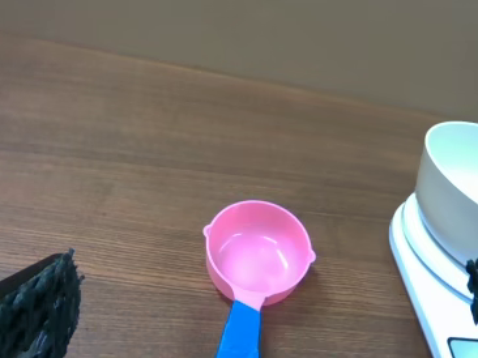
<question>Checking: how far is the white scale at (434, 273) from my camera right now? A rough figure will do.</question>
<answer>From the viewpoint of this photo, the white scale is 320mm away.</answer>
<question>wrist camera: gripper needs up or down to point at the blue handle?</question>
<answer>The gripper, to aim squarely at the blue handle, must move in the image down.</answer>
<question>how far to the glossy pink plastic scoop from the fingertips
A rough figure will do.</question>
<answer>The straight-line distance between the gripper tips and the glossy pink plastic scoop is 233mm.</answer>
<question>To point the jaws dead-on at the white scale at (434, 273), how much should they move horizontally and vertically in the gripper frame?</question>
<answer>Aligning the claw with the white scale at (434, 273) in the gripper's own frame takes 113mm right and 167mm down.</answer>
